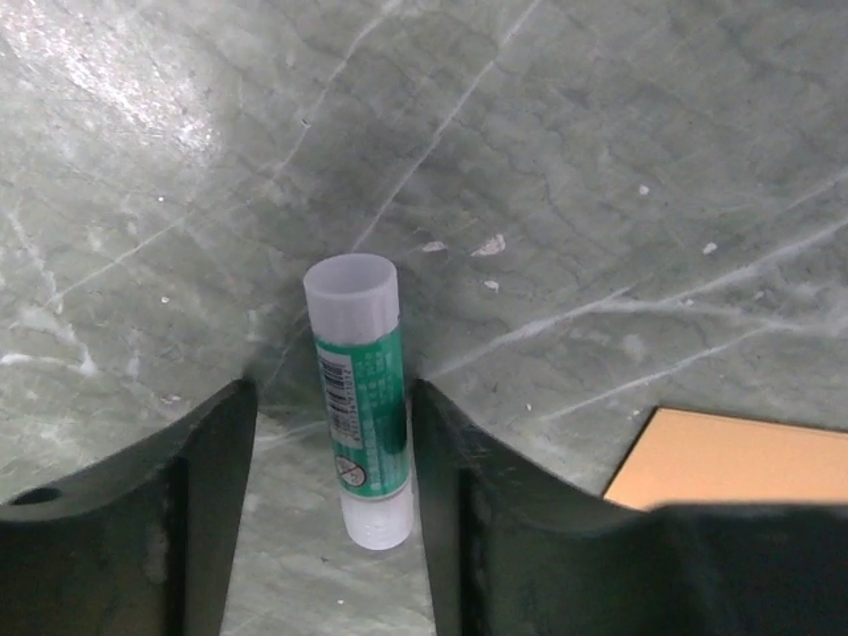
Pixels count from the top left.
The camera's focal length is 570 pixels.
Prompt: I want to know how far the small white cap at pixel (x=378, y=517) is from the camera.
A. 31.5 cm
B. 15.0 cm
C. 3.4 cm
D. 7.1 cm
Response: B

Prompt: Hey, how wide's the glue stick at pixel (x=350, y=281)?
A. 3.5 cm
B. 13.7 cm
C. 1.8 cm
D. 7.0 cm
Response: C

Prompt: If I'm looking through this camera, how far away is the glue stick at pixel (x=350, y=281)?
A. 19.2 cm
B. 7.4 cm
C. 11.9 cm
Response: C

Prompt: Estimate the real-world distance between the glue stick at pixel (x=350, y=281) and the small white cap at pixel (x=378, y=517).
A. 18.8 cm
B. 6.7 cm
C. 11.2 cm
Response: B

